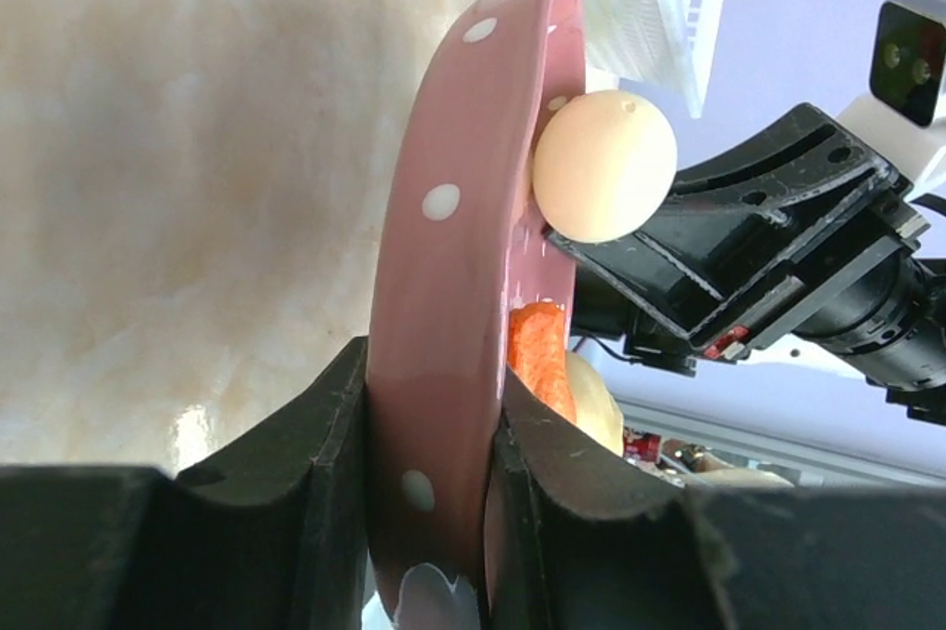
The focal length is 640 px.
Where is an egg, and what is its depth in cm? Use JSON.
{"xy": [605, 154], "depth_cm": 20.7}
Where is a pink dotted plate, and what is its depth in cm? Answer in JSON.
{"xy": [469, 266], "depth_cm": 10.2}
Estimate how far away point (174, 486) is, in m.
0.04
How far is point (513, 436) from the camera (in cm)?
9.0
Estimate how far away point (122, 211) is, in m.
0.16
